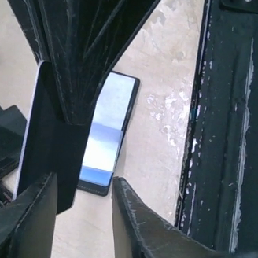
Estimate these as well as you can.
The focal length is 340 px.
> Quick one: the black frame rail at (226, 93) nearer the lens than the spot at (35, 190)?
no
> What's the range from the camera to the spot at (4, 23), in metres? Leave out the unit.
0.448
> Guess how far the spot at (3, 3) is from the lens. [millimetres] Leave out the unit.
455
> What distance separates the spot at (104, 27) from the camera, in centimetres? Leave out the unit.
14.4
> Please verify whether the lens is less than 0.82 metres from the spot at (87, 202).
yes
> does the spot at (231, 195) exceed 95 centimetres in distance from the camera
no
